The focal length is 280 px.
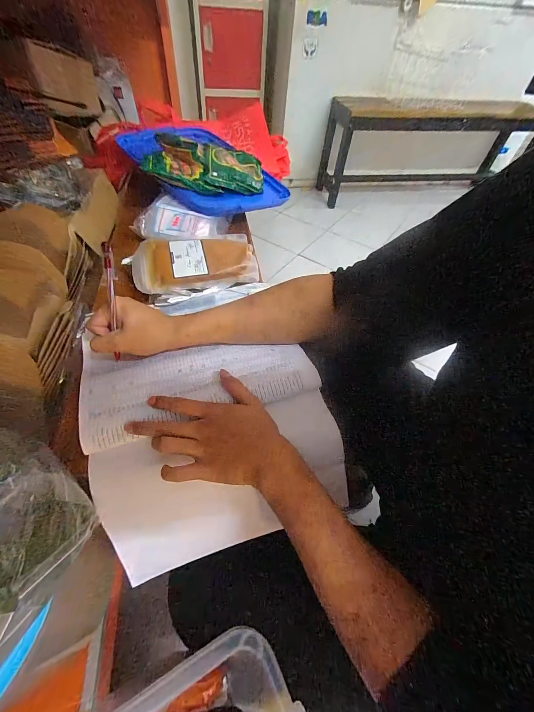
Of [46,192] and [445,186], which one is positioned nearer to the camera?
[46,192]

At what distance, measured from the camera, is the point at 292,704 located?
319 millimetres

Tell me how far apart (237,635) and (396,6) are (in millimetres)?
2271

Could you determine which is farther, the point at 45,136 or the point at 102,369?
the point at 45,136

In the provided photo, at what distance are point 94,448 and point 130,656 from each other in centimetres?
34.4

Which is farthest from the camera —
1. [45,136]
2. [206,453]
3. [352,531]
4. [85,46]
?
[85,46]

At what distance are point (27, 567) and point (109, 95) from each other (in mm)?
1447

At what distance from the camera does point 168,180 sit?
1.965 feet

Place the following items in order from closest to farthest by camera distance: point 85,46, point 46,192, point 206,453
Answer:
point 206,453, point 46,192, point 85,46

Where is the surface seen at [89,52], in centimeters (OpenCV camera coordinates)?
(-59.5, -101.7, 92.3)

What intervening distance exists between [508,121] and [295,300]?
7.124ft

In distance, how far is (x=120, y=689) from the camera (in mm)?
374

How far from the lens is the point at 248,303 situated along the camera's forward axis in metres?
0.384

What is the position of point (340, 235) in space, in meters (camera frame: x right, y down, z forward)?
(0.393, -0.649, 1.544)

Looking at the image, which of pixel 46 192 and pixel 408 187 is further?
pixel 408 187

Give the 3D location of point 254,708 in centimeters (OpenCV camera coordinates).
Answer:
(-1.6, 41.7, 33.8)

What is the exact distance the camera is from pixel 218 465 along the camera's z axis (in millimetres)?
295

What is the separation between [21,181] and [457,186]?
230.9 cm

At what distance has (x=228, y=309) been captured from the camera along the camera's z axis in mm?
380

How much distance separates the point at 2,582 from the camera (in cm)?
20.4

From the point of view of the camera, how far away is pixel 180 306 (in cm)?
45.0

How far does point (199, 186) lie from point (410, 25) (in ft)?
5.442

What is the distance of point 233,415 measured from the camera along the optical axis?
1.074 ft
